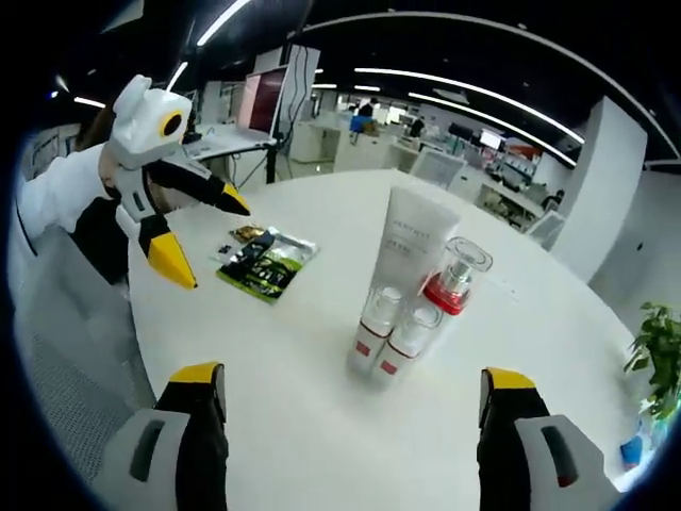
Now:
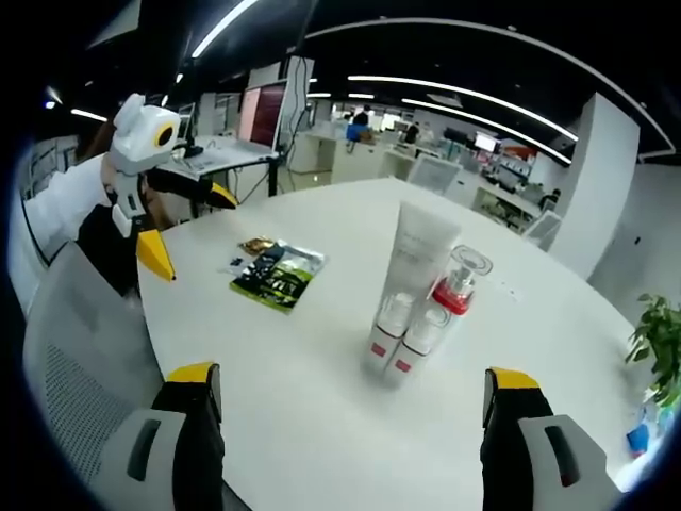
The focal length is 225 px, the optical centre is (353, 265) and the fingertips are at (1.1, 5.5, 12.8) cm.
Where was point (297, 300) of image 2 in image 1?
[283, 291]
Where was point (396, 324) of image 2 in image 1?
[382, 322]
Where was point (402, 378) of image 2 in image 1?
[389, 380]
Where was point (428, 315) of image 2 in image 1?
[417, 314]
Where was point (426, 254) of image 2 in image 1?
[418, 246]
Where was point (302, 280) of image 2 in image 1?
[290, 270]
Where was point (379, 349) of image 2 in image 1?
[363, 348]
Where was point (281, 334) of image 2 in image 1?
[265, 327]
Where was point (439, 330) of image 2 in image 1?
[429, 331]
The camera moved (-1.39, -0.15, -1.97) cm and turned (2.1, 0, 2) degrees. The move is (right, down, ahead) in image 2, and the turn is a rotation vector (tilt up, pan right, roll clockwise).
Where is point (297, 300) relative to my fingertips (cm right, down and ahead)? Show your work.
Same point in image 1: (283, 291)
Lens distortion: too large to triangulate
Depth ≈ 32.6 cm
Right of the camera ≈ -8.4 cm
Down from the camera ≈ 5.2 cm
From the fingertips = (right, down, depth) - fingertips = (-8.4, 5.2, 32.6) - (1.1, 5.5, 12.8) = (-9.5, -0.3, 19.8) cm
Between the fingers? no
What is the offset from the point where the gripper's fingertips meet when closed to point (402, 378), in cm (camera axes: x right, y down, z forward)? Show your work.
Same point in image 1: (389, 380)
Lens distortion: too large to triangulate
Depth ≈ 21.8 cm
Right of the camera ≈ 5.3 cm
Down from the camera ≈ 12.2 cm
From the fingertips = (right, down, depth) - fingertips = (5.3, 12.2, 21.8) - (1.1, 5.5, 12.8) = (4.2, 6.7, 9.0) cm
Between the fingers? no
